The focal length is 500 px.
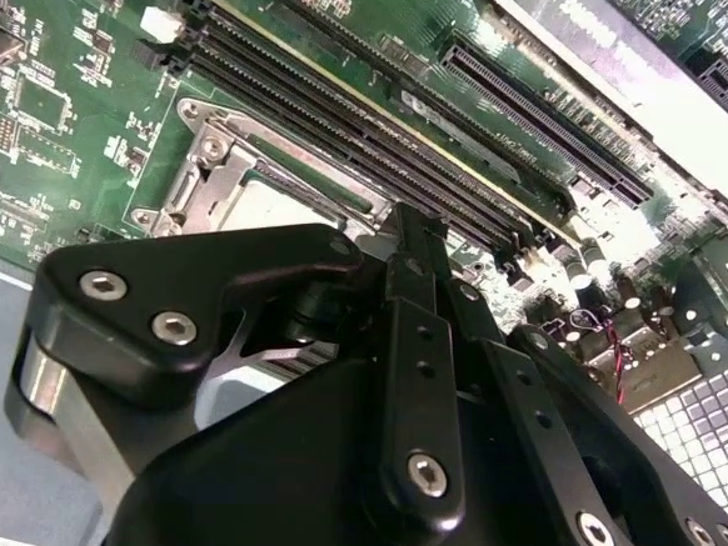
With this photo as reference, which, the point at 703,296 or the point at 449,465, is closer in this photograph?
the point at 449,465

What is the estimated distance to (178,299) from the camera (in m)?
0.078

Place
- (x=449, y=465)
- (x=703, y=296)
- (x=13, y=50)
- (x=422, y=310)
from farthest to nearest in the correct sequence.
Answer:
(x=703, y=296) → (x=13, y=50) → (x=422, y=310) → (x=449, y=465)

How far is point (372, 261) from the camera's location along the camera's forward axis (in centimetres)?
12.3

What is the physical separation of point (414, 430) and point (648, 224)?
162mm

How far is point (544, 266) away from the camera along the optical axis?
18.1 centimetres

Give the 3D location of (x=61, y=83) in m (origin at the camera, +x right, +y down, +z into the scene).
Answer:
(-0.103, -0.065, 0.168)

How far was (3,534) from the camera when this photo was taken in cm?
17.1

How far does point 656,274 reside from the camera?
0.665ft

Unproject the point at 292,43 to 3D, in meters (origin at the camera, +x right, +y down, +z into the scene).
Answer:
(-0.018, -0.059, 0.124)

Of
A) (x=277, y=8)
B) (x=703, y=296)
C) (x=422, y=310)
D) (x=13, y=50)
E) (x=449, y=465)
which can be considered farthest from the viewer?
(x=703, y=296)

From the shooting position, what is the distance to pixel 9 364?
204 mm

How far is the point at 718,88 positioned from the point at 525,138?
5.7 cm

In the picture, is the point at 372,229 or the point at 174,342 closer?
the point at 174,342

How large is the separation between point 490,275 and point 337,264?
12.0cm

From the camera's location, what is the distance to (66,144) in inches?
7.23

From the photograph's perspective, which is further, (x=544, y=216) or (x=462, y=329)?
(x=544, y=216)

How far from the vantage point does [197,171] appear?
18.1cm

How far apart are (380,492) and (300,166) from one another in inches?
5.46

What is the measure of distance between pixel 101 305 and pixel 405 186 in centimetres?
12.6

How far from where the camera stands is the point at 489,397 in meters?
0.091

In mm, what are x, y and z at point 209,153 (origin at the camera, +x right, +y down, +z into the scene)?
(-54, -42, 173)

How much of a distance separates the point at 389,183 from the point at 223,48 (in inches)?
2.78
